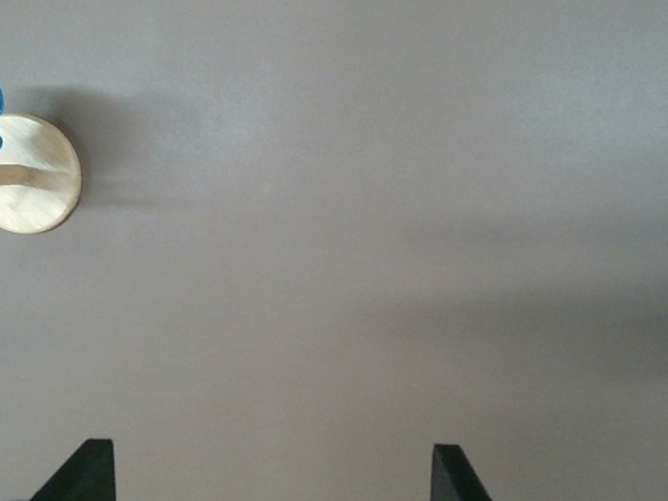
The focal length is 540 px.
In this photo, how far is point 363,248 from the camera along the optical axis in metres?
0.61

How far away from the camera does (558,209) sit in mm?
601

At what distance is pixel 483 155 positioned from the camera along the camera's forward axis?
591 mm

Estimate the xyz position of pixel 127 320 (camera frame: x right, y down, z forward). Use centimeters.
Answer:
(-24.3, 8.3, 62.0)

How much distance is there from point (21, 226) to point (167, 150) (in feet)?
0.61

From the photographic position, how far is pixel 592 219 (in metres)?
0.60

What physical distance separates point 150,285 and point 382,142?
1.008ft

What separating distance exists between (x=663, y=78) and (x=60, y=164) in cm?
64.6

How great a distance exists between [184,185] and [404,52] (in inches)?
10.85

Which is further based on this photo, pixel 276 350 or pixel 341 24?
pixel 276 350

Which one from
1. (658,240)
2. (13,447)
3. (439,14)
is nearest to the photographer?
(439,14)

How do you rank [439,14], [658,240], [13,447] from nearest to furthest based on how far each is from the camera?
[439,14]
[658,240]
[13,447]

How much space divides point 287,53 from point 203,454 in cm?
47.8

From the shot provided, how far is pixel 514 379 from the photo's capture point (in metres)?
0.63

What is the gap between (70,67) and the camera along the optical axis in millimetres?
574

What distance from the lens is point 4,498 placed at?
65.7 cm

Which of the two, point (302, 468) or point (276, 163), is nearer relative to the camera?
point (276, 163)

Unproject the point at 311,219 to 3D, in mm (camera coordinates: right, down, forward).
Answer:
(-26, -34, 602)

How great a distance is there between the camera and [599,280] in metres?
0.61

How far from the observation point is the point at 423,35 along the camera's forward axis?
1.875ft

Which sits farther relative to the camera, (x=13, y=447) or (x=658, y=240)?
(x=13, y=447)

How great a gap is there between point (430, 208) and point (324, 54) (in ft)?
0.65

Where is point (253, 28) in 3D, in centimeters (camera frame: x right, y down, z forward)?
(-8.4, -23.3, 56.9)
